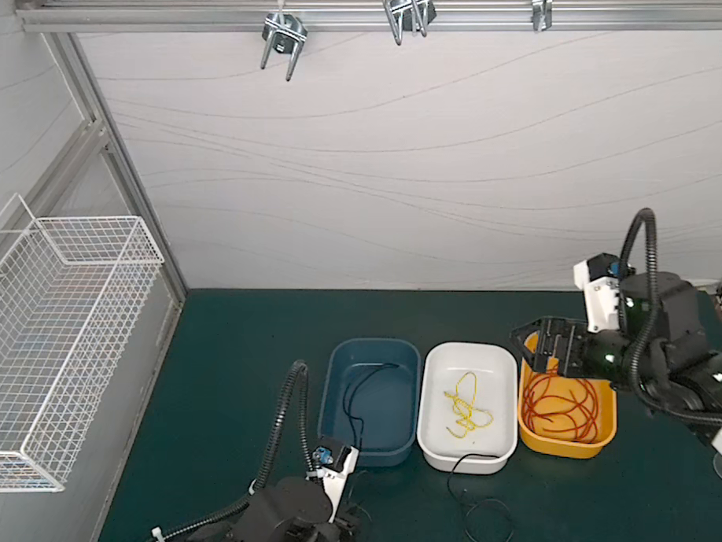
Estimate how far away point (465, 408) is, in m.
1.005
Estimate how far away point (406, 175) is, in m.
1.050
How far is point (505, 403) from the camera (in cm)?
104.5
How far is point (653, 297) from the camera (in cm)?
54.0
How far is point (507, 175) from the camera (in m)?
1.047
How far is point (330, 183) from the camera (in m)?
1.068
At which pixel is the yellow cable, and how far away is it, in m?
(463, 400), 1.023 m
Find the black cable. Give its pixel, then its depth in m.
(387, 363), 1.100 m
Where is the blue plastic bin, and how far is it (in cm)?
(388, 370), 109.8 cm
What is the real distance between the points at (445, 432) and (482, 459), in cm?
12.0
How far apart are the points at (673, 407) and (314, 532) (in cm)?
34.5
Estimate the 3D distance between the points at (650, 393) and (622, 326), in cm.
7.2
